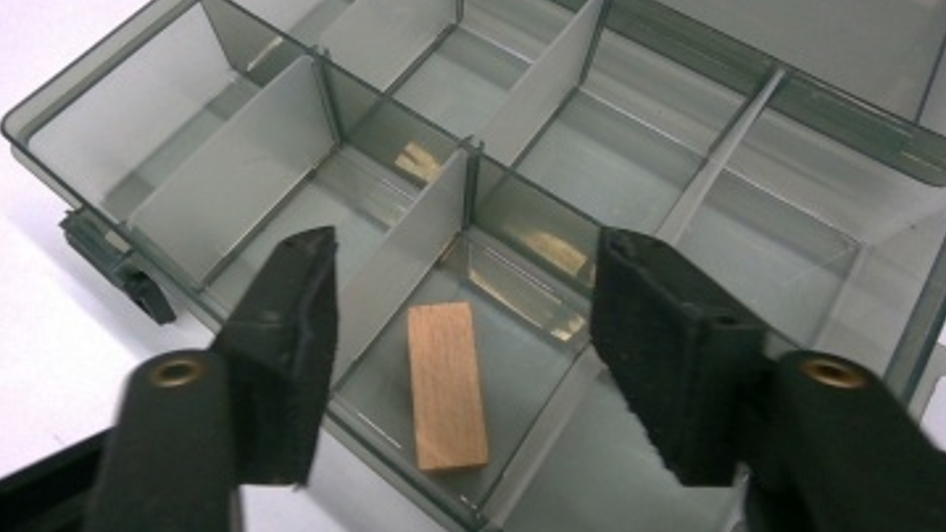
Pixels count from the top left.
[request] Length of the small flat wooden block located at (449, 385) (longest side)?
[reply] 0.035 m
[request] how wide would u say the small flat wooden block located at (449, 385) is
[reply] 0.014 m
[request] How far does the small flat wooden block located at (449, 385) lie from the point of view of this shot?
[reply] 0.125 m
